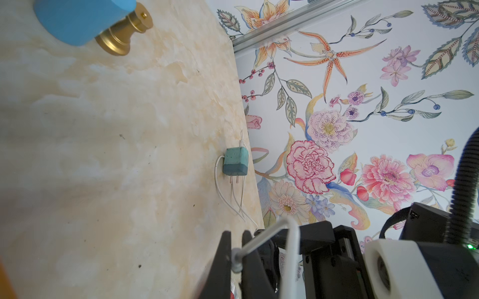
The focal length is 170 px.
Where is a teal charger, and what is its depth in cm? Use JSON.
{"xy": [237, 156], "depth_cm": 30.7}
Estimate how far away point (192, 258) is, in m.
0.20
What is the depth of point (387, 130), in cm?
44.6
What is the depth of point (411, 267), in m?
0.09
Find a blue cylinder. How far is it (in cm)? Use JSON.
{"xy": [75, 20], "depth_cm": 10.8}
